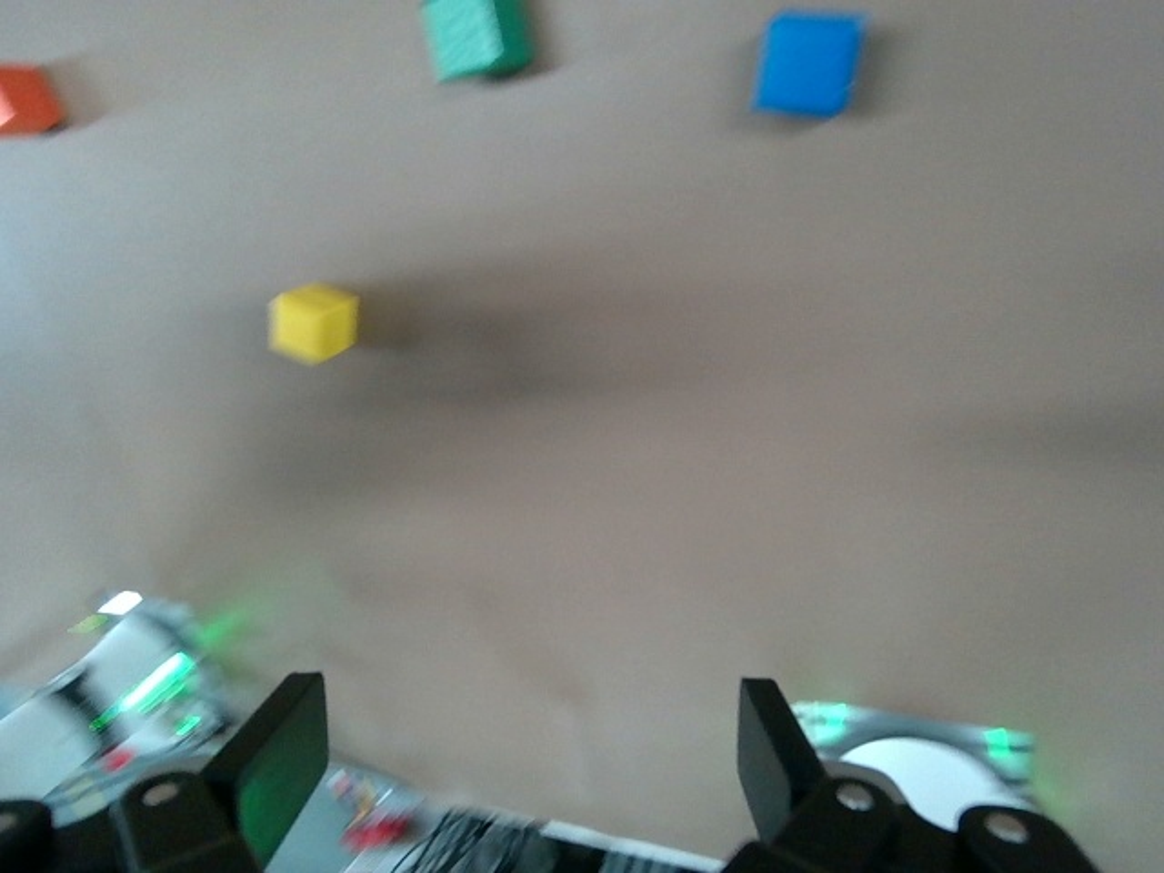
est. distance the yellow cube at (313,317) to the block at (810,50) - 0.437 metres.
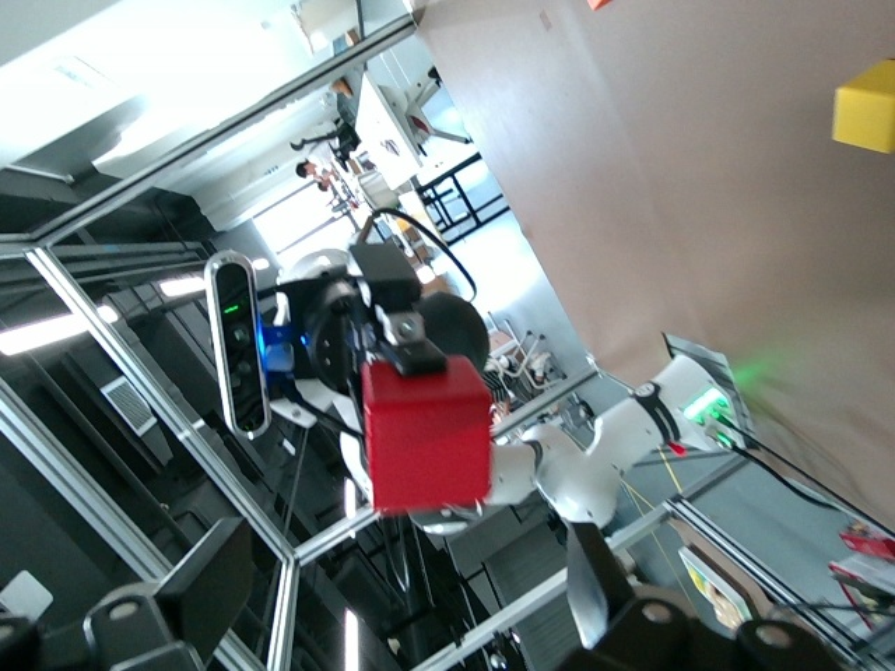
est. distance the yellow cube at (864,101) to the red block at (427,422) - 0.467 metres.
